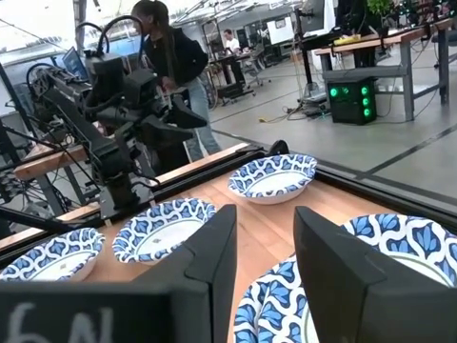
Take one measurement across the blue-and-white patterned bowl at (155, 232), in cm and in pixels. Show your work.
Real span ≈ 18.5 cm
Edges: (117, 258), (203, 201)
Span in the image = sqrt((203 - 117)^2 + (258 - 201)^2) = 103 px
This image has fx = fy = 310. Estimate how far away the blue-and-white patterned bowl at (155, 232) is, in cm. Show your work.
Distance from the camera = focal length * real span / span in the image = 310 * 18.5 / 103 = 55.7 cm
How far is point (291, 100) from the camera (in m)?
4.62
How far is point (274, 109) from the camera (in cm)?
452.0
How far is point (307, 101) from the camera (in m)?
4.13
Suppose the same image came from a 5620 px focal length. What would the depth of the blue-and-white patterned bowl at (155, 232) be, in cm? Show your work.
Distance from the camera = focal length * real span / span in the image = 5620 * 18.5 / 103 = 1009.4 cm
